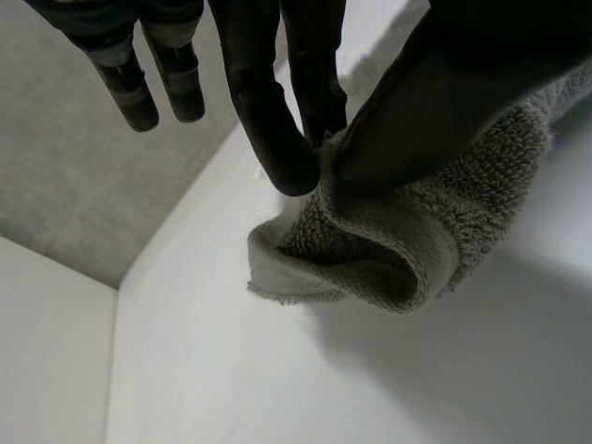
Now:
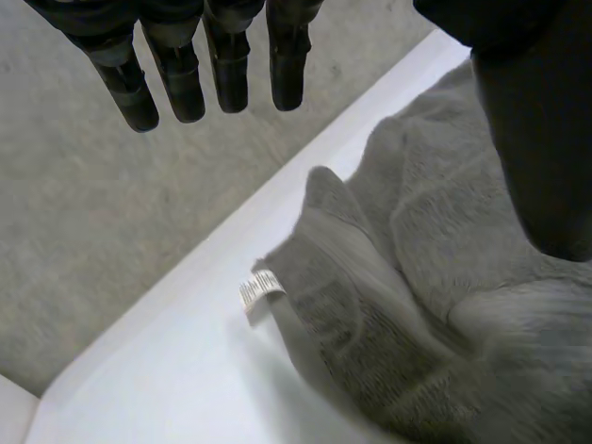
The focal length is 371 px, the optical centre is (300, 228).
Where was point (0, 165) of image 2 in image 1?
[26, 93]
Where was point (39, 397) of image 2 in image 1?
[117, 289]
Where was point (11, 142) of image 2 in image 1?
[29, 68]
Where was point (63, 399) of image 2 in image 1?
[135, 287]
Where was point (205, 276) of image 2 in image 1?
[230, 173]
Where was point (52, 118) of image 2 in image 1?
[57, 36]
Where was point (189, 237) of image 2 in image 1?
[212, 139]
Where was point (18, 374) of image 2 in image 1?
[96, 273]
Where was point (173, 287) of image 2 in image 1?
[206, 186]
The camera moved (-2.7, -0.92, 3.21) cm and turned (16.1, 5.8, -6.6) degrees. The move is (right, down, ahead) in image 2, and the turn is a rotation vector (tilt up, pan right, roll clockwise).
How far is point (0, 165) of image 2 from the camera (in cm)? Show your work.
Match in image 1: (26, 93)
Lens distortion: small
Corrected for the turn = (26, 93) rotated by (-16.1, -5.8, 6.6) degrees = (-1, 164)
Disparity in x = -1 - 0 = -1 px, too small to triangulate
Depth by eye ≈ 52.9 cm
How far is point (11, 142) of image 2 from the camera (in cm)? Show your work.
Match in image 1: (29, 68)
Lens distortion: small
Corrected for the turn = (29, 68) rotated by (-16.1, -5.8, 6.6) degrees = (10, 143)
Disparity in x = 10 - 11 = -1 px, too small to triangulate
Depth by eye ≈ 53.1 cm
